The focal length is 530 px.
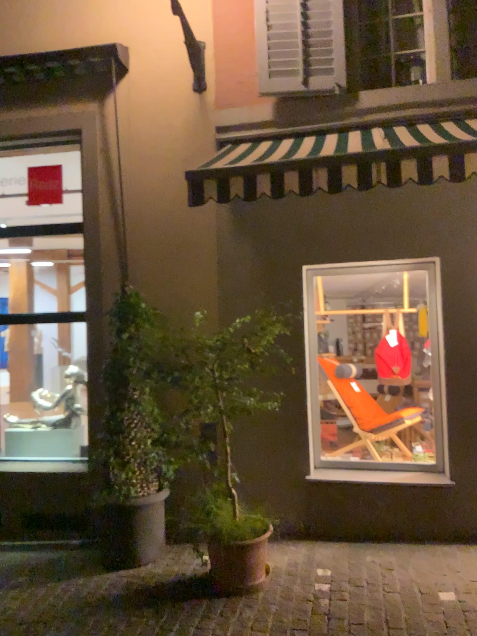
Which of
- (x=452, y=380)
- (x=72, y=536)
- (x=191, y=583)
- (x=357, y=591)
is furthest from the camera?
(x=72, y=536)

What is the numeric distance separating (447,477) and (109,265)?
3.33 meters

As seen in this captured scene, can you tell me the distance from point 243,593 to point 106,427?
64.9 inches

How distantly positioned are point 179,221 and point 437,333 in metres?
2.37

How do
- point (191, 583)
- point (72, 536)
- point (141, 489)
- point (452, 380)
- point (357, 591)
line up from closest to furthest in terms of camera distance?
point (357, 591), point (191, 583), point (141, 489), point (452, 380), point (72, 536)

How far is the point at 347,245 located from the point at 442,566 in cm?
246

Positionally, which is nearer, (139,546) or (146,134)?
(139,546)

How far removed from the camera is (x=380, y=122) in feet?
13.6

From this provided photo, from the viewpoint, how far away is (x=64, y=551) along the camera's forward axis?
430cm

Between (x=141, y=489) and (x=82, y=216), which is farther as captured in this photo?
(x=82, y=216)

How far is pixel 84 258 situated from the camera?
4859 millimetres

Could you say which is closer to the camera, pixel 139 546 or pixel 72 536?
pixel 139 546

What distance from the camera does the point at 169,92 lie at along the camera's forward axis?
469 cm

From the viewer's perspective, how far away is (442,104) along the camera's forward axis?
426cm

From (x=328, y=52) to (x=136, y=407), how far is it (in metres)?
3.24

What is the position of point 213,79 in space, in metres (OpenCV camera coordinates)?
(-0.21, -2.04, 4.71)

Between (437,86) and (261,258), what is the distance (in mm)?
2036

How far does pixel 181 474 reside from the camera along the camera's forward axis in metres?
3.71

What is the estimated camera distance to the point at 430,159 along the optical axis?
10.0 ft

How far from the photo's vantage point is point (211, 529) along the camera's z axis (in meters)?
3.50

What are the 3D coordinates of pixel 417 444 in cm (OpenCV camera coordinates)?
(151, 112, 448)

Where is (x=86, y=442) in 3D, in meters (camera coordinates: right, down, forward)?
(-1.35, 1.17, 4.78)

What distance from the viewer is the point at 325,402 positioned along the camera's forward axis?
4754 mm
